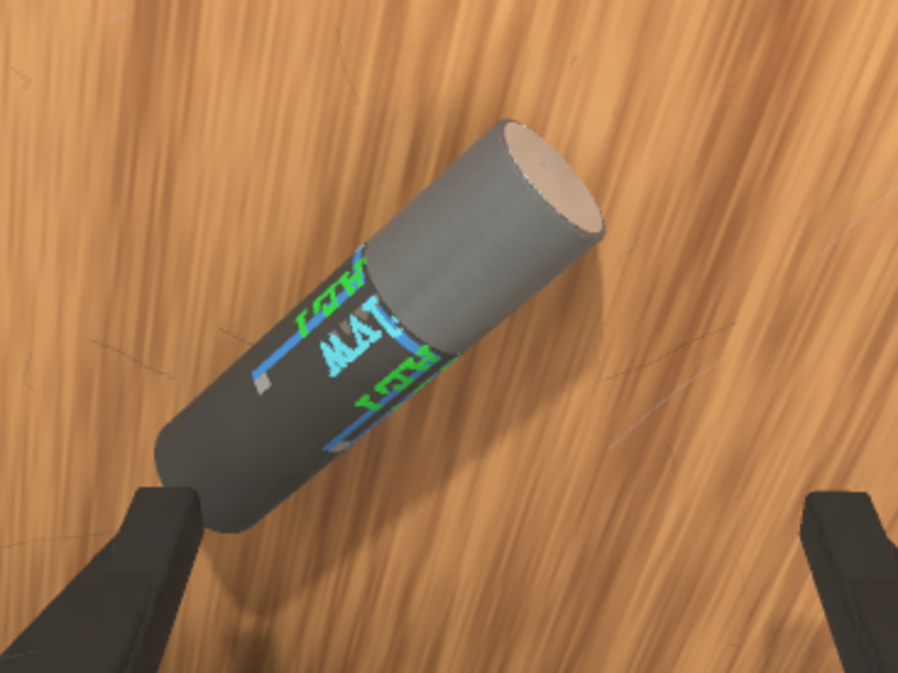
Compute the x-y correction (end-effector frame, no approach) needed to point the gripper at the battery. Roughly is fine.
1 cm to the left and 2 cm up

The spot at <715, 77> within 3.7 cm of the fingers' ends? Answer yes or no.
no

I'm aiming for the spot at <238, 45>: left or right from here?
left

